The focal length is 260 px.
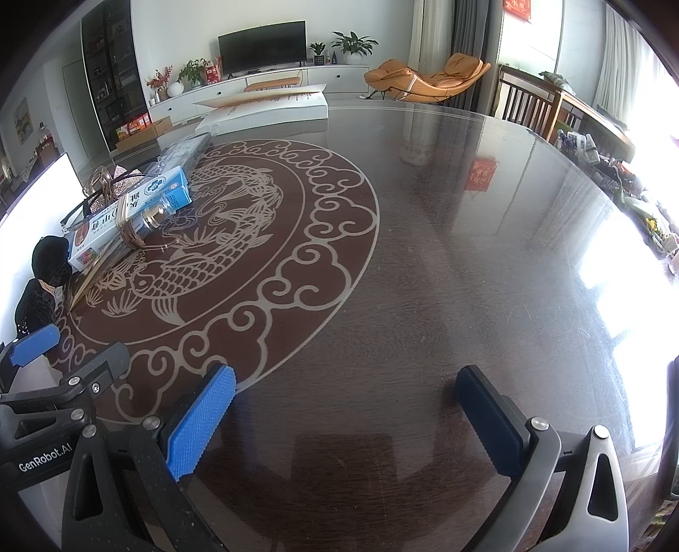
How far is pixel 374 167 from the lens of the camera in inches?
9.13

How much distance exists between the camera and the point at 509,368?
117 mm

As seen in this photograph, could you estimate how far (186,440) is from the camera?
64 mm

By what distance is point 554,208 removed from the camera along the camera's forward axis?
21.3cm

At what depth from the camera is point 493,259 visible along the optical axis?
163mm

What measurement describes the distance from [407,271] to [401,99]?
78.95 inches

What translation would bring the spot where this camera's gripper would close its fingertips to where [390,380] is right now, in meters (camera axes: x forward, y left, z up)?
(-0.012, -0.021, -0.004)

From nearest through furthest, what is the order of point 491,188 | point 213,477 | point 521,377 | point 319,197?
1. point 213,477
2. point 521,377
3. point 319,197
4. point 491,188

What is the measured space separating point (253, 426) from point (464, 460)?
0.10 metres

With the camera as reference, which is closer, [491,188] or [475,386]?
[475,386]

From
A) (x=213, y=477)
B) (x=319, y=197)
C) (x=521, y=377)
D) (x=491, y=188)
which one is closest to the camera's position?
(x=213, y=477)

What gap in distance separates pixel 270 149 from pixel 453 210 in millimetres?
215

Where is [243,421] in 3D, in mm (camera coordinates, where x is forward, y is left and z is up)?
(105, 46, -59)

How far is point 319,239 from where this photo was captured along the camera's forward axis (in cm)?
17.1

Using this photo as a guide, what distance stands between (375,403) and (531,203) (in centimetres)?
25.6

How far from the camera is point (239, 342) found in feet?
0.42

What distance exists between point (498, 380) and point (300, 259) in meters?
0.14

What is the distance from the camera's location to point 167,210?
17.1 centimetres

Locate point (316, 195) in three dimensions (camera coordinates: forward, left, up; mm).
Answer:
(203, 22, 80)

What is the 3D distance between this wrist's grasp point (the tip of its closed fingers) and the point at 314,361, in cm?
1.6

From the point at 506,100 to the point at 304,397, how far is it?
2531 millimetres

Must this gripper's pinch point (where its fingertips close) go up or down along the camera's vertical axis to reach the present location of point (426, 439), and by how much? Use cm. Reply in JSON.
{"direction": "down", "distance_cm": 2.9}

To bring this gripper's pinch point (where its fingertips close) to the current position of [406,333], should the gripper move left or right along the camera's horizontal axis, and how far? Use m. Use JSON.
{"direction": "right", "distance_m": 0.032}

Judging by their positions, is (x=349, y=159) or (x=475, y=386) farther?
(x=349, y=159)

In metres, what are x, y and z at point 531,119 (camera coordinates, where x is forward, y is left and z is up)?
(1.275, -1.447, 1.327)

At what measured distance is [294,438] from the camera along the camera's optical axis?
0.10 meters
